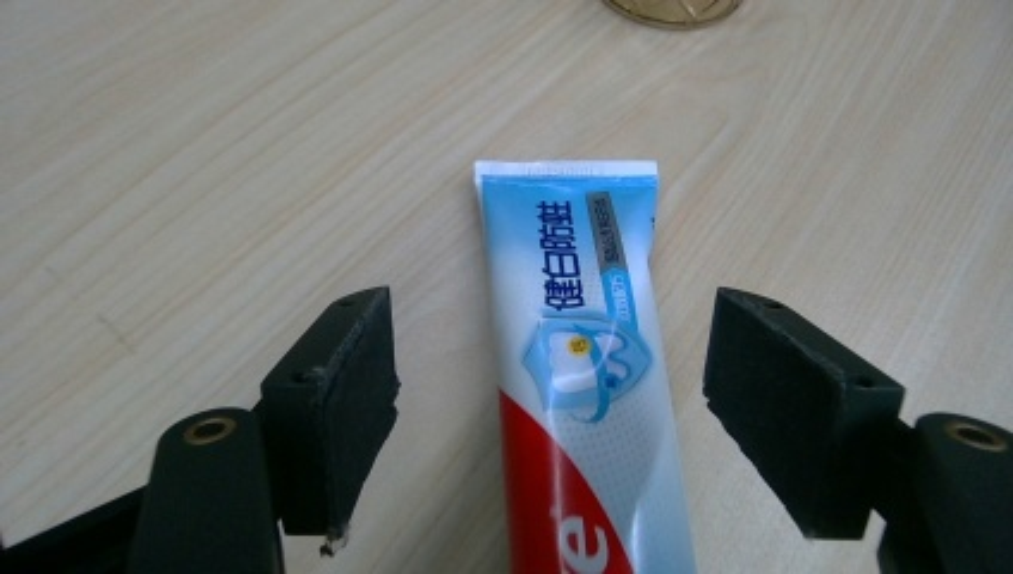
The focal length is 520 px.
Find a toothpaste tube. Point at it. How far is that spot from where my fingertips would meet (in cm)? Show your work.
Where the fingertips would meet: pixel (550, 321), depth ≈ 11.4 cm
Toothpaste tube: pixel (596, 503), depth ≈ 11.0 cm
Ahead = object depth − fingertip depth = 11.0 − 11.4 = -0.4 cm
Right of the fingertips ≈ 0.9 cm
Down from the fingertips ≈ 3.9 cm
Total distance = √(ahead² + right² + down²) = √((-0.4)² + 0.9² + 3.9²) = 4.0 cm
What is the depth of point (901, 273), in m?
0.165
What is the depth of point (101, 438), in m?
0.140
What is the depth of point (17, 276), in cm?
16.0
